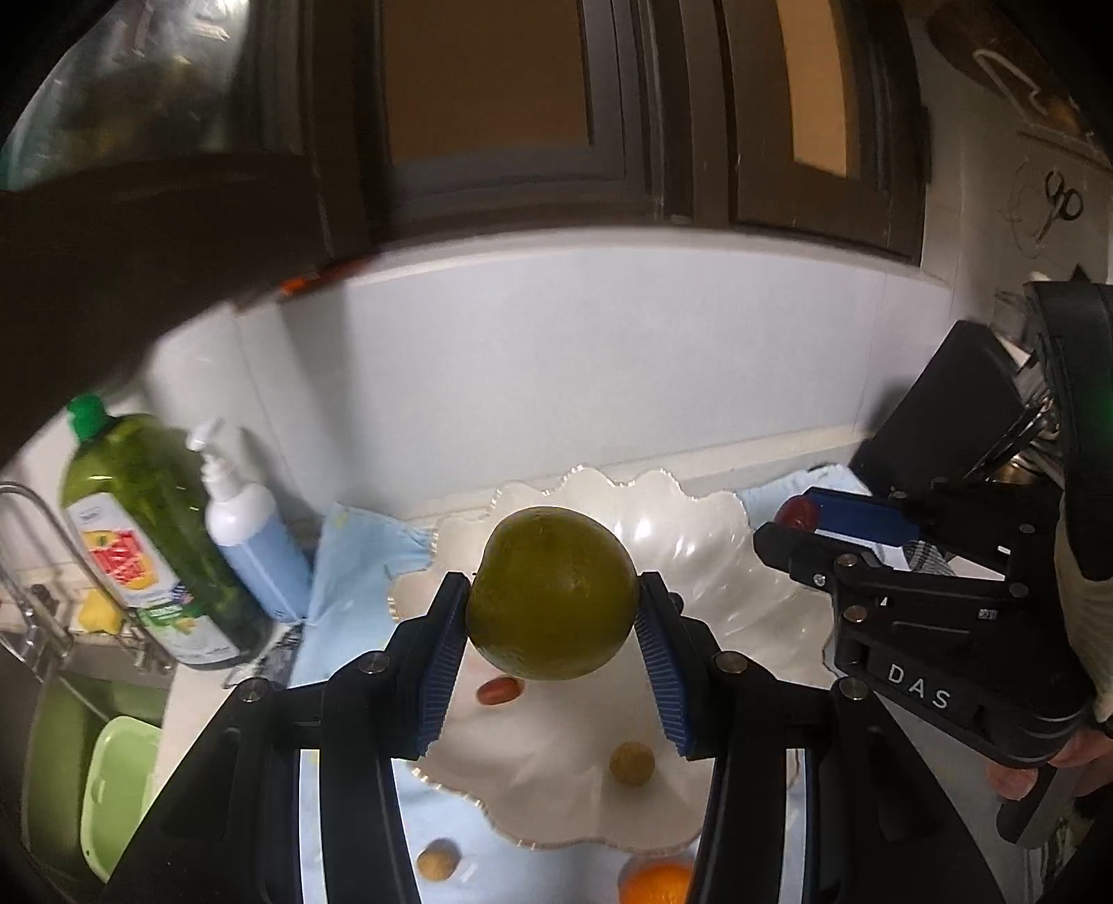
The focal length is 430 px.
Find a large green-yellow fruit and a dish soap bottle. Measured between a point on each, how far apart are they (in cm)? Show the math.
Large green-yellow fruit: pixel (554, 591), depth ~ 9.3 cm
Dish soap bottle: pixel (245, 526), depth ~ 24.7 cm
Difference across the image ~ 22.0 cm
Depth difference = 24.7 - 9.3 = 15.4 cm
Distance = sqrt(difference across the image**2 + depth difference**2) = sqrt(22.0**2 + 15.4**2) = 26.9 cm
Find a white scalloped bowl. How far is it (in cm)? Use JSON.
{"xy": [531, 758], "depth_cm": 21.8}
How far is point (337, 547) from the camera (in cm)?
32.0
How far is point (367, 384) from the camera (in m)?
0.284
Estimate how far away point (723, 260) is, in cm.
28.4
